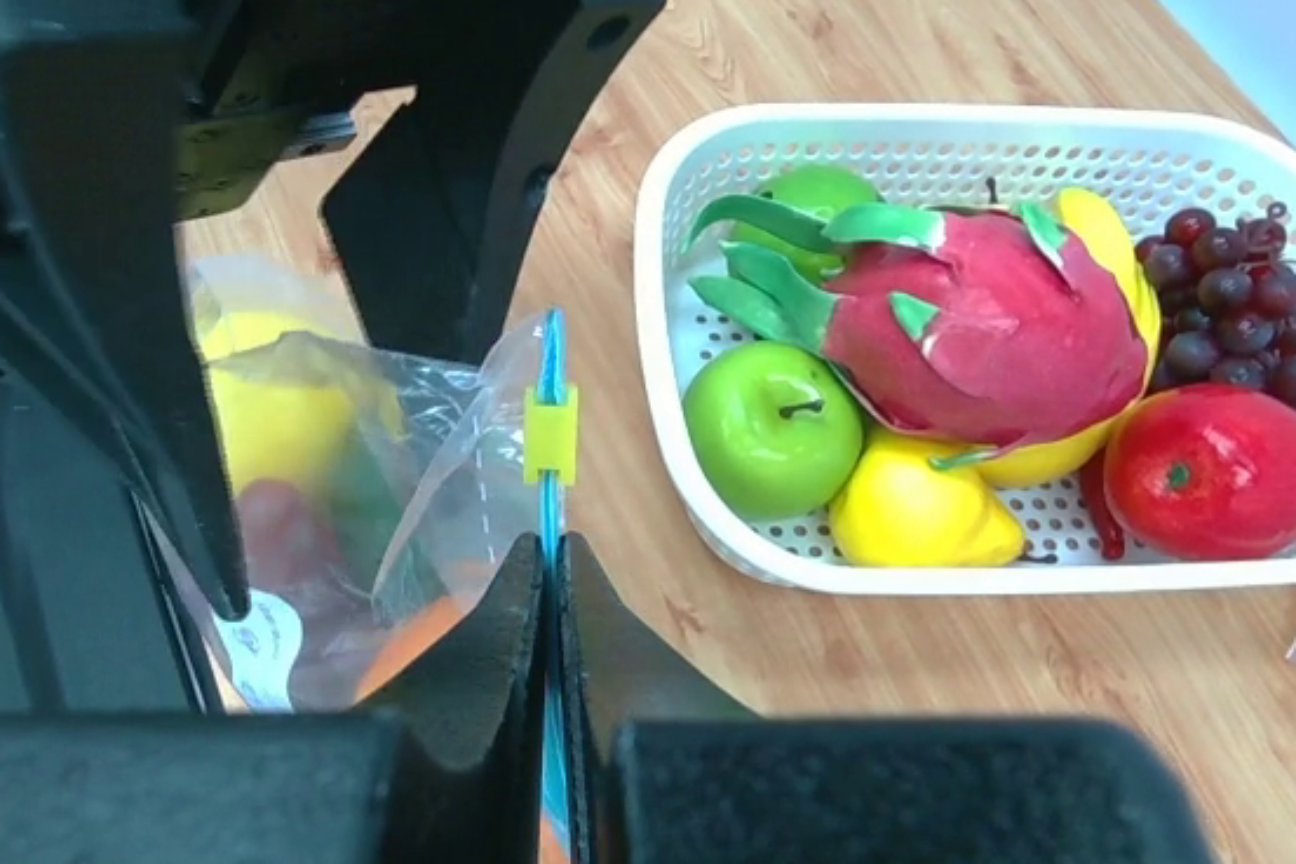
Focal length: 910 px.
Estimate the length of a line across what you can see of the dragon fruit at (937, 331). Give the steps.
Physical size: about 15.8 cm
Endpoints: (746, 325), (1140, 338)
Size in pixels = sqrt((1140 - 746)^2 + (338 - 325)^2) = 394 px
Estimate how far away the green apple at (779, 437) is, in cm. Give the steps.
Physical size: about 7.7 cm
Endpoints: (735, 347), (814, 507)
Size in pixels = sqrt((814 - 735)^2 + (507 - 347)^2) = 178 px
Depth = focal length * physical size / size in pixels = 910 * 7.7 / 178 = 39.4 cm
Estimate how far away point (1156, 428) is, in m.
0.375
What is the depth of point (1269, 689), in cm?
42.8
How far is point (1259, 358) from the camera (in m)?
0.408
